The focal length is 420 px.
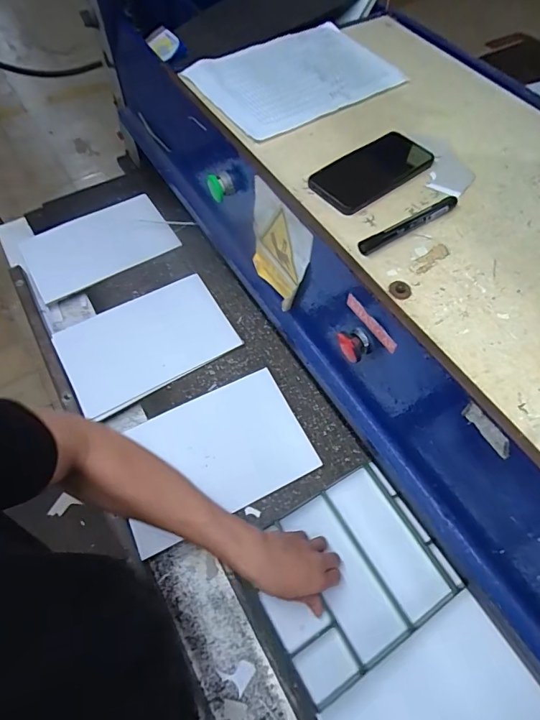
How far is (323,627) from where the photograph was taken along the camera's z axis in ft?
1.72

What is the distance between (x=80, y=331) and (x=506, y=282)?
0.70 meters

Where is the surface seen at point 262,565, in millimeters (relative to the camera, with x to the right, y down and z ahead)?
(-9, 235, 479)

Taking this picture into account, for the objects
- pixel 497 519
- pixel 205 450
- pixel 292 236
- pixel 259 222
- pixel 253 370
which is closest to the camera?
pixel 497 519

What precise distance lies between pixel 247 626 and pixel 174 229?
29.91 inches

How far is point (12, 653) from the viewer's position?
28.4 centimetres

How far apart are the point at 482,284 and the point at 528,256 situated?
7.8 centimetres

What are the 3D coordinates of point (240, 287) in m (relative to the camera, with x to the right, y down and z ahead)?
(-0.061, -0.148, 0.855)

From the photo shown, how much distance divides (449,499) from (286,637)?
0.26 metres

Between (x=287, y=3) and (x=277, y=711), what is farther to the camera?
(x=287, y=3)

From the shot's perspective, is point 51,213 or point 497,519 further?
point 51,213

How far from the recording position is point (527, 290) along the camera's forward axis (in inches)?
17.57

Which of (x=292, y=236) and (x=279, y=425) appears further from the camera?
(x=279, y=425)

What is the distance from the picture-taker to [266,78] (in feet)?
2.08

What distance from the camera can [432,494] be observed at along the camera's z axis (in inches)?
19.87

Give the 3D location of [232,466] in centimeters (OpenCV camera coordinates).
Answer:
(-5.9, 16.8, 65.7)

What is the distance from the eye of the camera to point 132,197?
949mm

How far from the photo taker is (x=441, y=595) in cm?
55.8

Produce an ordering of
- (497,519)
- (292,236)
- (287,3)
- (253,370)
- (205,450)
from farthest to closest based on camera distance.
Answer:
(287,3), (253,370), (205,450), (292,236), (497,519)

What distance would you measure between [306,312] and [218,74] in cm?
39.1

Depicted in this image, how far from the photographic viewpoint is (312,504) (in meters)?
0.62

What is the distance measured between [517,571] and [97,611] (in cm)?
40.9

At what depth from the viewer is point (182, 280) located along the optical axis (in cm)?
83.5
